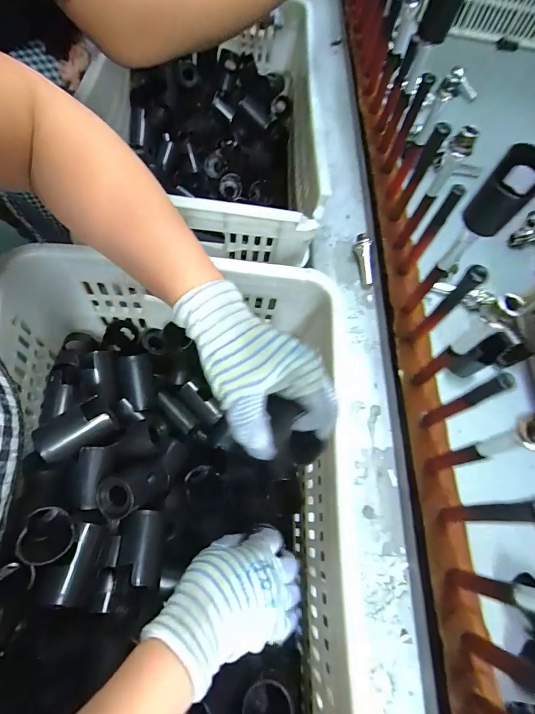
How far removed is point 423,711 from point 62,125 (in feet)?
1.880

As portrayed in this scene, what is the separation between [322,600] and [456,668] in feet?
0.477

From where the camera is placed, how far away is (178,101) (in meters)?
0.688

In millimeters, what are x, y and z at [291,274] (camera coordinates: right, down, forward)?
(26, -90, 393)

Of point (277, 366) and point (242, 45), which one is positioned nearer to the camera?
point (277, 366)

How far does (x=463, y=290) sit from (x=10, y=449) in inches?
16.07

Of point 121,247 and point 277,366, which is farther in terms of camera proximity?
point 121,247

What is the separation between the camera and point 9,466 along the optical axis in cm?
23.3

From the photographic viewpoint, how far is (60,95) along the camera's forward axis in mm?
257

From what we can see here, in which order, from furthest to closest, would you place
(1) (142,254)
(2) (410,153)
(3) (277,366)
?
(2) (410,153) → (1) (142,254) → (3) (277,366)

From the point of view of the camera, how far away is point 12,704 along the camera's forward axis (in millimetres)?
290

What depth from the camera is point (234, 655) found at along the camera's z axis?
299 mm

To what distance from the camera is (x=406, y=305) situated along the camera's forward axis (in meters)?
0.481

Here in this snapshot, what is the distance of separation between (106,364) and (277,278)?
0.743 feet

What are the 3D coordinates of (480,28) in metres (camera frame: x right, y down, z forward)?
(0.440, -0.678, 0.747)

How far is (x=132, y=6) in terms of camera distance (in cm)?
34.6

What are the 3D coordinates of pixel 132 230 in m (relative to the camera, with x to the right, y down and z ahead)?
(-0.101, -0.094, 0.271)

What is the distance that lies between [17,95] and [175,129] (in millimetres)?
560

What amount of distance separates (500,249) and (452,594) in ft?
1.628

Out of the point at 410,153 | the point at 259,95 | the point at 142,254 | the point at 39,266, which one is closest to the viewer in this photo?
the point at 142,254

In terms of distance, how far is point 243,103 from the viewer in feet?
2.394

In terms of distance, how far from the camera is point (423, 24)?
1.628ft

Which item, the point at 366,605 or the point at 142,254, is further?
the point at 366,605
